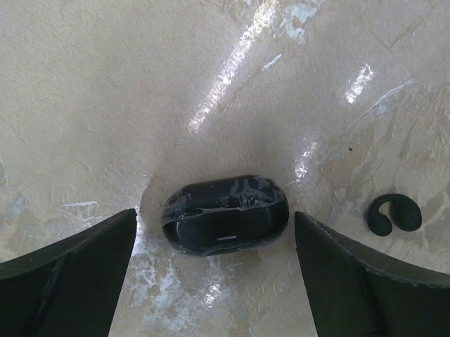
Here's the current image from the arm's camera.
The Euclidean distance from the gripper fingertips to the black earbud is 10 centimeters.
